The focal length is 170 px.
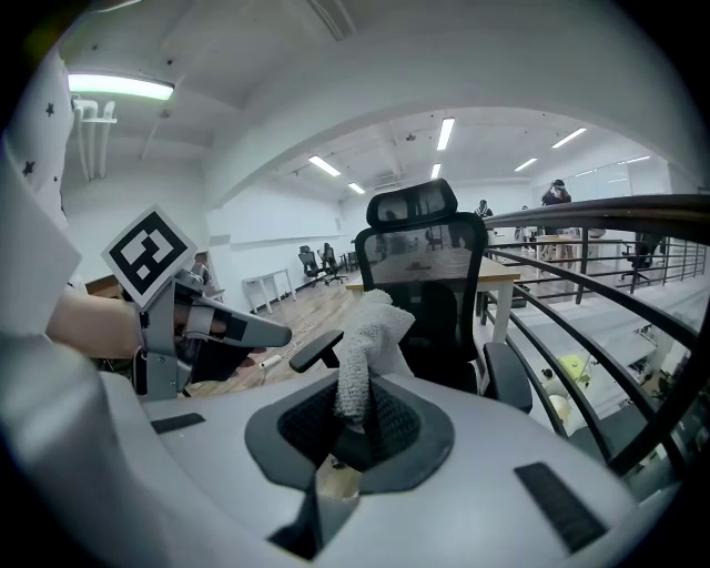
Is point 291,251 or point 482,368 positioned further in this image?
point 291,251

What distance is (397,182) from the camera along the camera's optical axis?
5.209 meters

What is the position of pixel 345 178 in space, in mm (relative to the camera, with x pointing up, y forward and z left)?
(3396, 4682, 380)

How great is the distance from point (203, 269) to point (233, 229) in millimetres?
3478

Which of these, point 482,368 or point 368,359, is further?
point 482,368

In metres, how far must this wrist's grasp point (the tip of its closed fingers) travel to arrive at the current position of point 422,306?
0.566

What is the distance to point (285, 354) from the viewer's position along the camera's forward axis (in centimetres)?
161.6

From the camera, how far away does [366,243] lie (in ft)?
2.379

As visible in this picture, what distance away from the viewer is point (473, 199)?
4380 millimetres

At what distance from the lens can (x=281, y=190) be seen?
12.171ft

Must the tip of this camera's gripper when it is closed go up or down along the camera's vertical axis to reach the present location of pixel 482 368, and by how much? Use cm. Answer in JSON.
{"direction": "down", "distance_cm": 52.6}

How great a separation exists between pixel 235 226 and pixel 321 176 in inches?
111.50

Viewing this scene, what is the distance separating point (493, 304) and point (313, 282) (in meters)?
4.515

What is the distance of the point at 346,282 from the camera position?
4.499m

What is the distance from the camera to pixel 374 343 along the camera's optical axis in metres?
0.106

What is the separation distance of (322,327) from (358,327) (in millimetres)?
2112

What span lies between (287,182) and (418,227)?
4.701 meters

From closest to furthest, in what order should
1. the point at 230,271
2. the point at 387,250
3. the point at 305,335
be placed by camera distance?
the point at 387,250 → the point at 305,335 → the point at 230,271

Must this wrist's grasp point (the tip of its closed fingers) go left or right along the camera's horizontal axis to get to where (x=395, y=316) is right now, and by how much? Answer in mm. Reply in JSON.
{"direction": "right", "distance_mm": 36}

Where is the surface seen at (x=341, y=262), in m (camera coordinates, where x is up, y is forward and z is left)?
(0.854, 5.817, 0.584)

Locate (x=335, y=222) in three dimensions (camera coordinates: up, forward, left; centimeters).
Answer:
(241.4, 601.7, 83.1)

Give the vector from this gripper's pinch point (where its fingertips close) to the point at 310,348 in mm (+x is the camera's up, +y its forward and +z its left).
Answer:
(-162, 440, 158)

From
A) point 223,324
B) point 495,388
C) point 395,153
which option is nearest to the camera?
point 223,324

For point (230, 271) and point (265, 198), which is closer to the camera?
point (230, 271)

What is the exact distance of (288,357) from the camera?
5.094ft

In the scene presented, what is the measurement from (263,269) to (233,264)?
746 mm

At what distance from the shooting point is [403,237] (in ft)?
2.098
